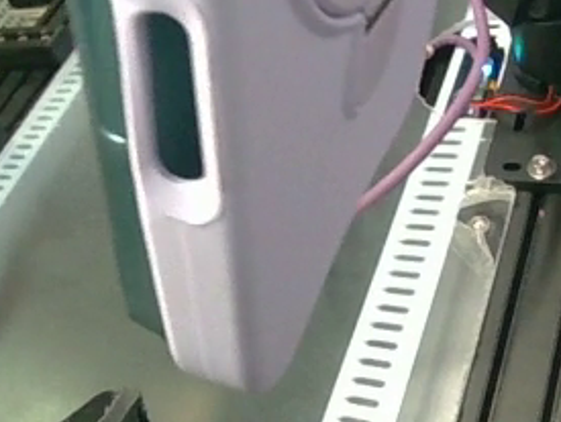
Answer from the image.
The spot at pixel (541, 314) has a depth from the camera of 16 inches.
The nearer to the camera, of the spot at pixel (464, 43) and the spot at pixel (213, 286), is the spot at pixel (213, 286).
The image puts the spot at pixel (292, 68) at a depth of 3 inches.
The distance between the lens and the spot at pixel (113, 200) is 3 inches.
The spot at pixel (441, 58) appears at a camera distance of 22 inches.
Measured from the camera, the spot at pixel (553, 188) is 18 inches away.
